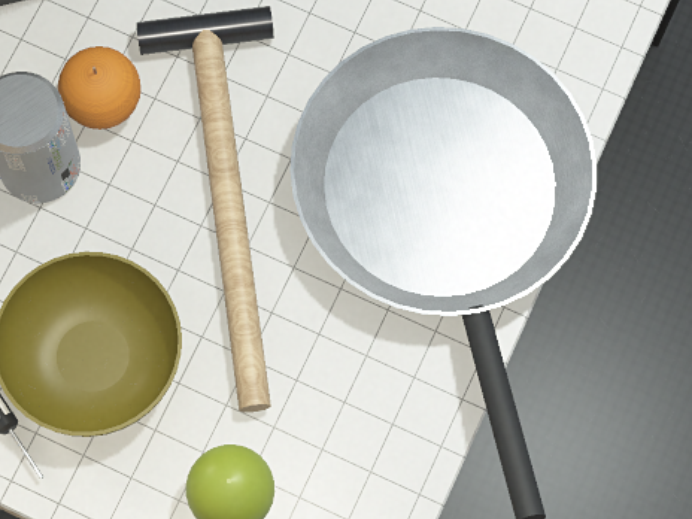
Could you estimate how far the can at (29, 136) is from the camera? -> 4.5 ft.
What is the depth value of the hammer at (224, 175)? -> 4.8 ft.
Need to know the nearer one: pixel (378, 181) or pixel (561, 285). -> Pixel (378, 181).
How far into the scene is pixel (225, 290), counting from the camera? -> 4.8 ft.
what depth is pixel (176, 373) at -> 4.8 ft.
Which one is deeper in the image, pixel (658, 303) or pixel (239, 394)? -> Pixel (658, 303).
